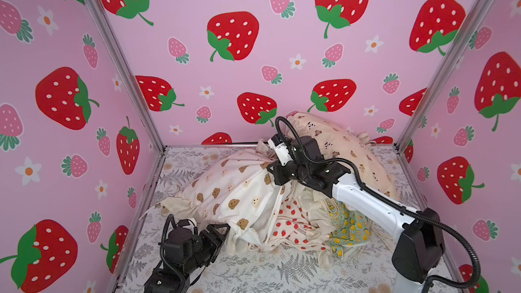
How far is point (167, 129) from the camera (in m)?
1.193
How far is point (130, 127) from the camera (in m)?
1.011
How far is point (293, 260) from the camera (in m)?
0.891
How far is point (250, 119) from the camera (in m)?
1.177
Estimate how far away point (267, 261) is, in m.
0.888
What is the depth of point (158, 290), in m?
0.553
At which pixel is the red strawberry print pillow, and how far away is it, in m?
(301, 222), 0.905 m
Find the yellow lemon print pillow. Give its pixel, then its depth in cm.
(350, 227), 88.1 cm
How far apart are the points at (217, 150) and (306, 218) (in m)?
0.568
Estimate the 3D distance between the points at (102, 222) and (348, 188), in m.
0.784
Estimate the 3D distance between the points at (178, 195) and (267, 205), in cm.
41.8
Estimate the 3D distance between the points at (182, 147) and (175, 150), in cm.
3.5
